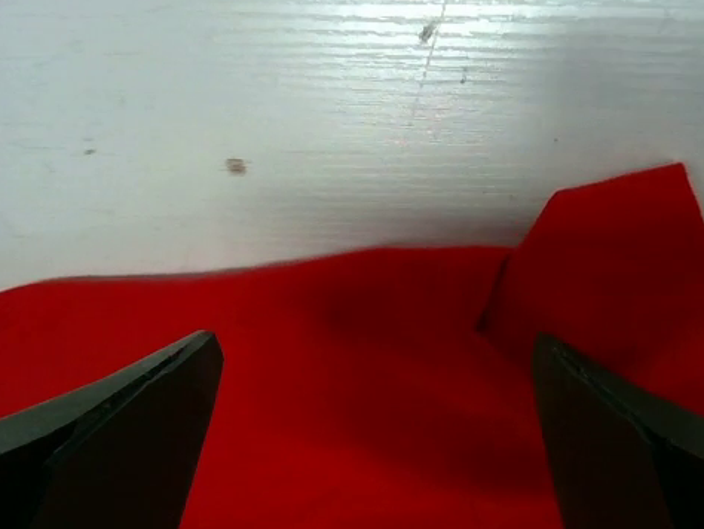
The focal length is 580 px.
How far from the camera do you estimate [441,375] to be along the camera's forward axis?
185 mm

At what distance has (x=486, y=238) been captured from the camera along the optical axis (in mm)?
173

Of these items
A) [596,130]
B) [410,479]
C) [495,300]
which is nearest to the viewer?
[596,130]

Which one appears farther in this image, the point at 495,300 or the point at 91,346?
the point at 91,346

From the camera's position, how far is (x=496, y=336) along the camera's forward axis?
0.583ft

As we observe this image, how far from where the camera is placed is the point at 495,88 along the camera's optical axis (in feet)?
0.520

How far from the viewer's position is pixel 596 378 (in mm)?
106

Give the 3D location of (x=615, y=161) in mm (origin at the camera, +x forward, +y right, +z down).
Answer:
(155, 72, -28)

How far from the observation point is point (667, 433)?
0.079 m

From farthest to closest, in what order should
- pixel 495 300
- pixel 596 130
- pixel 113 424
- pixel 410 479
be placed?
pixel 410 479 > pixel 495 300 > pixel 596 130 > pixel 113 424

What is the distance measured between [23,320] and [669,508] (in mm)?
237

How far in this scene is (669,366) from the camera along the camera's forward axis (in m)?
0.156

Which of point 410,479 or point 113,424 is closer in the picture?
point 113,424

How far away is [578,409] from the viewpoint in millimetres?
109

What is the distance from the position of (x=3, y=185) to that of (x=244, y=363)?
0.112 metres

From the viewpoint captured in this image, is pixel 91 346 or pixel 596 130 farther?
pixel 91 346

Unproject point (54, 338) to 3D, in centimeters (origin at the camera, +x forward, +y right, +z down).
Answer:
(23.3, -11.5, 2.9)

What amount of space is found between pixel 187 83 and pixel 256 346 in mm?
88

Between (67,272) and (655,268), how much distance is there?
0.205 meters

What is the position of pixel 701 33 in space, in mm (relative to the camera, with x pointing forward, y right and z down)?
(139, 87, -58)

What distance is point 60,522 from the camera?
0.082 metres

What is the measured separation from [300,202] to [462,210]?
52 millimetres

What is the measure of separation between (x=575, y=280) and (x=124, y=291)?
158 mm
